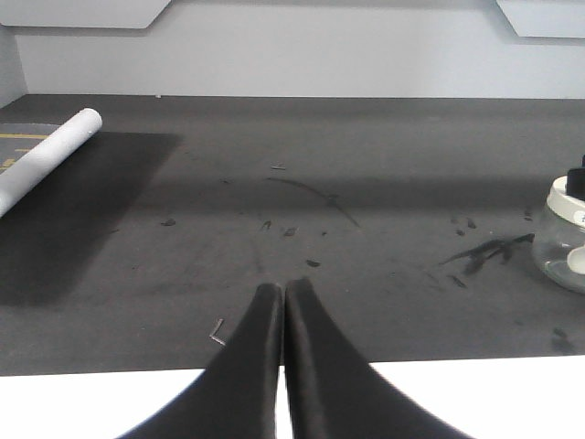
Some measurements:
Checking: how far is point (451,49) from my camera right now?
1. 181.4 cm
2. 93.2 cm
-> 2. 93.2 cm
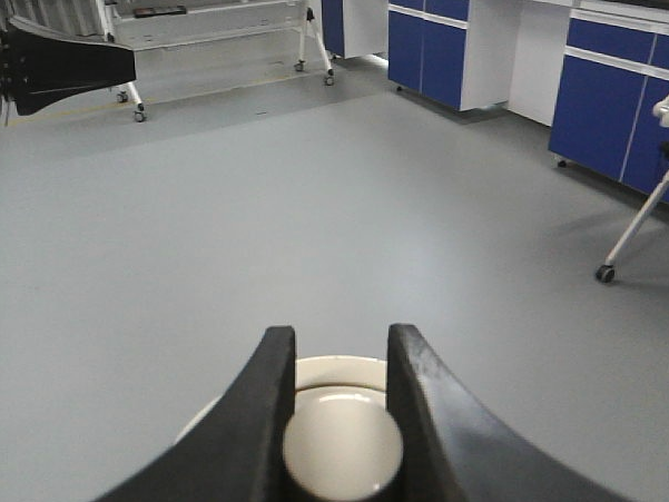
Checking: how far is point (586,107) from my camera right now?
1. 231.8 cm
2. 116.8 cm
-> 1. 231.8 cm
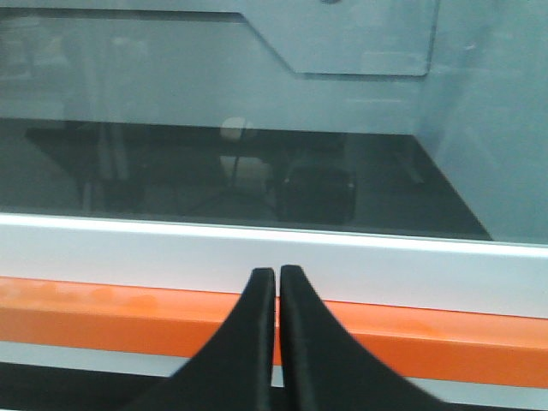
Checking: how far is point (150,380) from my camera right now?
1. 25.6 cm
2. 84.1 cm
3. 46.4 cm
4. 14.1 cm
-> 1. 25.6 cm
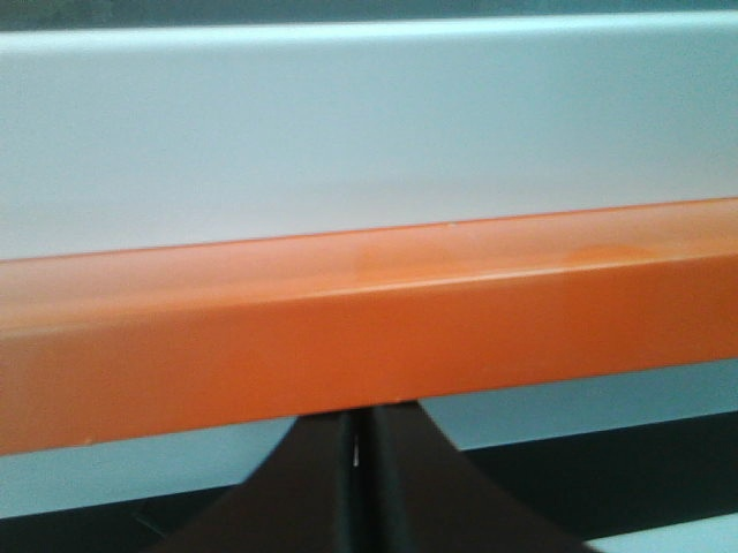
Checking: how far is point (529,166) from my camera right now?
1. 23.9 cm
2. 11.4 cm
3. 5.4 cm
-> 2. 11.4 cm
